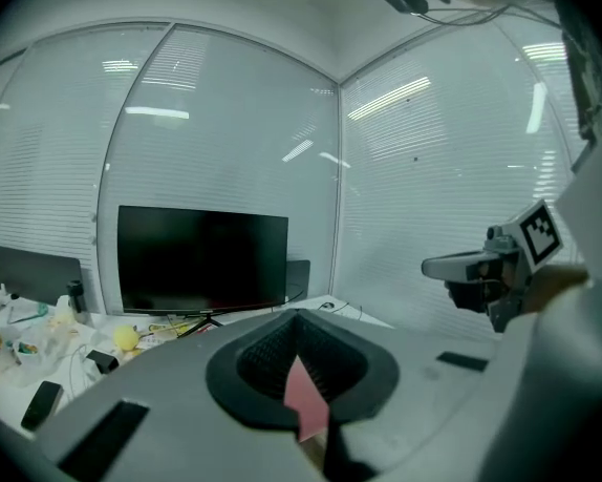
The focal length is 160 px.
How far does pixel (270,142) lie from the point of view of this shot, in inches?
28.4 in from the camera.
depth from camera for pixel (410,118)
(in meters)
It's roughly 0.584 m from the lens.
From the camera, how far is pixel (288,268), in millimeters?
It's about 810 mm away.
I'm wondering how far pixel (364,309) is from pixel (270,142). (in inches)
41.0 in or so.
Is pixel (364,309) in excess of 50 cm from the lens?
Yep
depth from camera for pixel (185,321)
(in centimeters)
52.3 cm or so.
